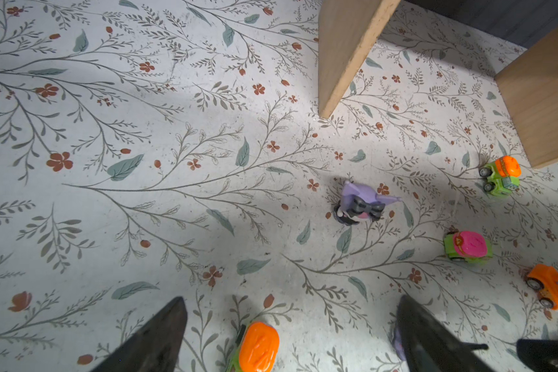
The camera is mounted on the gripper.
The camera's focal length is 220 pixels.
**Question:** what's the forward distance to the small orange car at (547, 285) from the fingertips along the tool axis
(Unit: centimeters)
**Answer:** ~12.0 centimetres

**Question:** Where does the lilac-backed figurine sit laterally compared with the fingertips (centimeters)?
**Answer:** 6.4 centimetres right

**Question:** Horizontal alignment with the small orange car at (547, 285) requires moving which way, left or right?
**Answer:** right

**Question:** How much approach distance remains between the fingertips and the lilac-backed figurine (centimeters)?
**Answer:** ~10.5 centimetres

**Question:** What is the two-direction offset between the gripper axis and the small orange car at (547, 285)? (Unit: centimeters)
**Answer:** 31.1 centimetres right; 13.5 centimetres down

